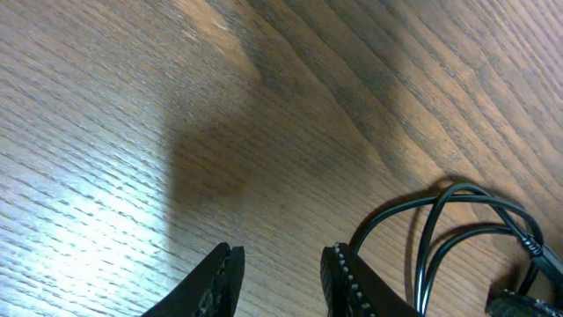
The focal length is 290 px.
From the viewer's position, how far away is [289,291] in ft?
0.44

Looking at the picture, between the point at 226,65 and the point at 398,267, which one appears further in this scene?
the point at 398,267

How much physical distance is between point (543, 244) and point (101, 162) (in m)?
0.24

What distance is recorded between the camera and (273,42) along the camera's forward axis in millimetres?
119

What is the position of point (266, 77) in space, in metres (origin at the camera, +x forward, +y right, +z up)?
(0.120, -0.007, 0.034)

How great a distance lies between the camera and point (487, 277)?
168 mm

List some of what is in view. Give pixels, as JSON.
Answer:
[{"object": "black cable", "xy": [457, 187]}]

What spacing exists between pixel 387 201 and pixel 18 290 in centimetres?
15.7

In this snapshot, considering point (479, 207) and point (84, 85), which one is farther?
point (479, 207)

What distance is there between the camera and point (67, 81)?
0.332 ft

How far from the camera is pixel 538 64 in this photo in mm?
161

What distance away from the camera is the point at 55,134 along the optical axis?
0.335ft

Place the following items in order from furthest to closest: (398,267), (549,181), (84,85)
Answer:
(549,181) > (398,267) > (84,85)

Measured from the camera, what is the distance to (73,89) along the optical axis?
10.2 cm

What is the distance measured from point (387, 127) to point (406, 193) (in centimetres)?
3.6

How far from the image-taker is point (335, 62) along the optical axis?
0.13 m

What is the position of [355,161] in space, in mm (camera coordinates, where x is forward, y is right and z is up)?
(135, 34, -1)

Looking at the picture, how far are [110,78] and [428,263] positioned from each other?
17.5cm
